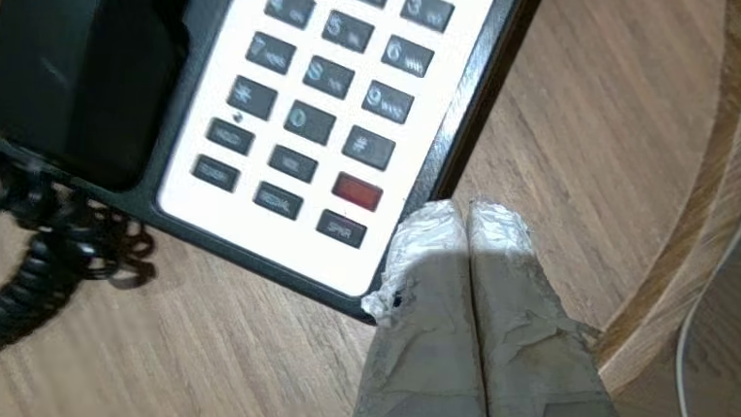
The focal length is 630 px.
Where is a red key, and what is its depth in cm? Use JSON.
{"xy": [353, 190], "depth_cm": 19.8}
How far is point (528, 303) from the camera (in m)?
0.10
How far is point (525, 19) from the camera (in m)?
0.24
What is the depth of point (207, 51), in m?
0.20
